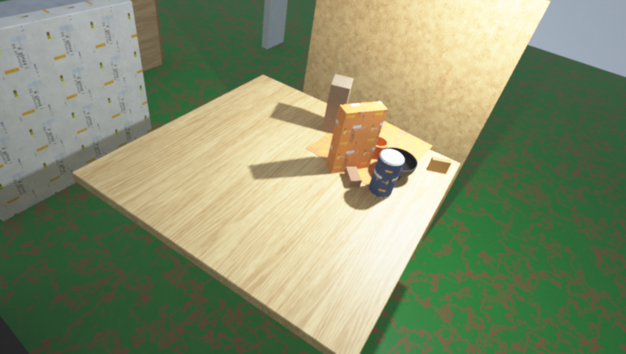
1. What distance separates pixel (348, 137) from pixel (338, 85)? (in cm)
20 cm
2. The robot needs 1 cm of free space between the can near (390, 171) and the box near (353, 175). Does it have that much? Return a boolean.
true
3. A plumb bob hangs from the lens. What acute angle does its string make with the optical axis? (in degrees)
49°
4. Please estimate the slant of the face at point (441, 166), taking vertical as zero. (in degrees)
0°
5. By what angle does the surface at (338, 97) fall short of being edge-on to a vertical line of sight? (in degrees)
0°
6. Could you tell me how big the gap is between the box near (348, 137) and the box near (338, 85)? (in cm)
13 cm
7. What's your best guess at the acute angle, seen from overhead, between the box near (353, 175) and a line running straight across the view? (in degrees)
80°
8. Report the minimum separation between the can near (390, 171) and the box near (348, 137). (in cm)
6 cm
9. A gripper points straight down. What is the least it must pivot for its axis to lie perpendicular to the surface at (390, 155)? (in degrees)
0°
